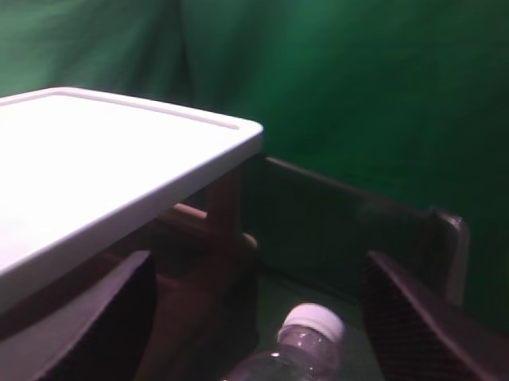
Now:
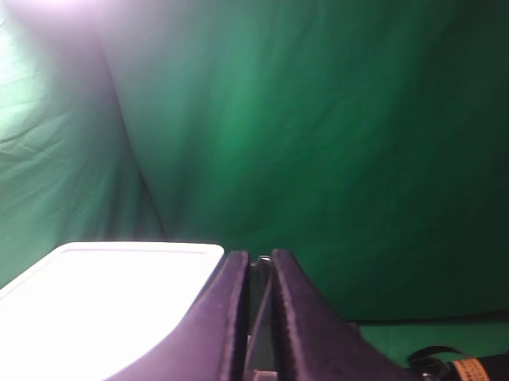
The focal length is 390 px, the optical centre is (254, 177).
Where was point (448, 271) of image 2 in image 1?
out of view
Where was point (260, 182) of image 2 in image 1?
[336, 84]
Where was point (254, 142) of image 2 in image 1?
[344, 20]
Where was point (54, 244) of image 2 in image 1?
[46, 83]
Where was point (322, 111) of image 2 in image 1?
out of view
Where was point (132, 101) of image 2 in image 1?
out of view
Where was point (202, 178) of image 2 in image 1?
[259, 66]
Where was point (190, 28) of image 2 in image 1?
out of view
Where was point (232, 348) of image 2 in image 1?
on the gripper
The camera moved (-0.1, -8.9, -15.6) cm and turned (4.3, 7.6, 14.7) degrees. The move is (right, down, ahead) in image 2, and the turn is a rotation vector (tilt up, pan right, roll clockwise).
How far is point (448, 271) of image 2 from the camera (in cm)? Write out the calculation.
Match in image 1: out of view, so can't triangulate
Estimated depth ≈ 58.9 cm
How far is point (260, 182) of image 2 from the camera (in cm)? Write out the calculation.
Match in image 1: (336, 84)
Lens distortion: small
Without the rotation = (336, 84) rotated by (-4.3, -7.6, -14.7) degrees = (261, 105)
Shift in y = 105 - 182 = -77 px
Pixels from centre = 105 - 177 = -72 px
Depth = (focal length · move down - pixels from centre · move ahead) / shift = (390 · (-8.9) - (-72) · (-15.6)) / (-77) = (-3471 - 1123.2) / (-77) = -4594.2 / (-77) = 59.7 cm
